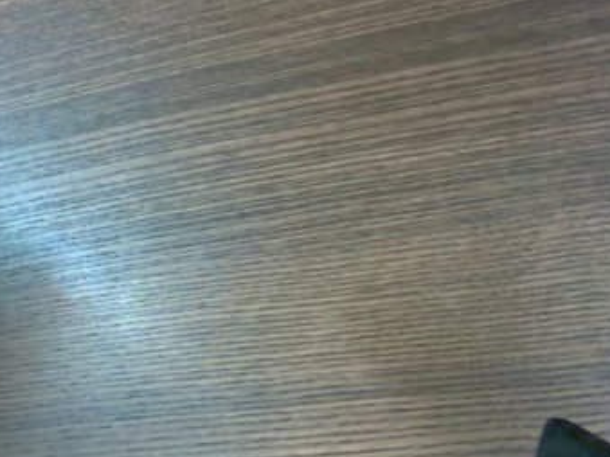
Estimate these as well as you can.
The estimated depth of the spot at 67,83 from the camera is 8 in.
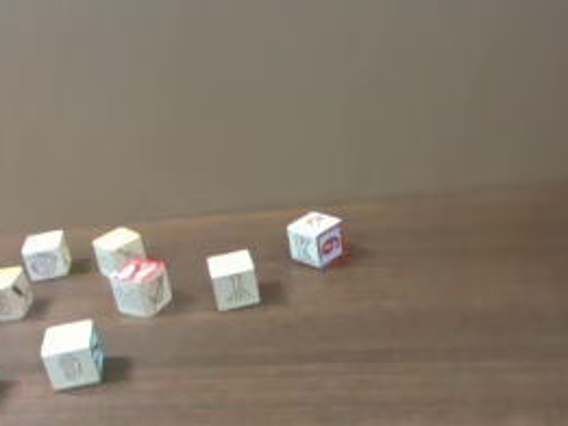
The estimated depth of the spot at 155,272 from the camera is 20 in.
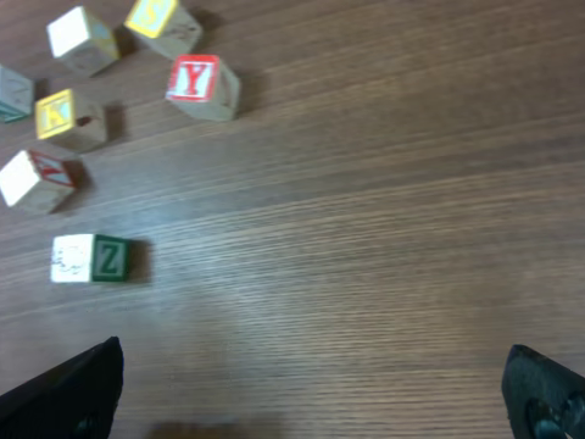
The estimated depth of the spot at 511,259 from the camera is 8 in.
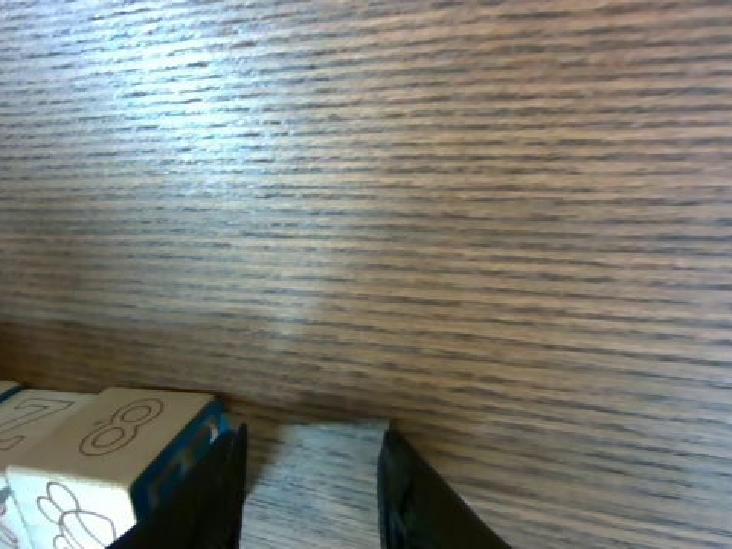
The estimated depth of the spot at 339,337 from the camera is 4 in.
